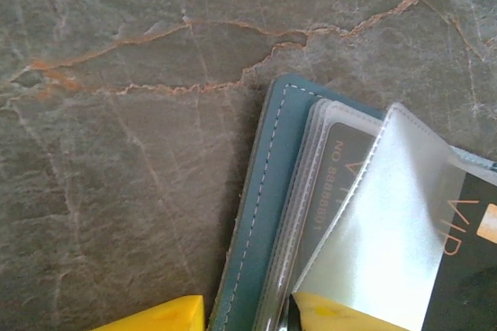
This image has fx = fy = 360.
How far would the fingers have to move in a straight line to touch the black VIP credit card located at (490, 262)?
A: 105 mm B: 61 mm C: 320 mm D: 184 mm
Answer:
A
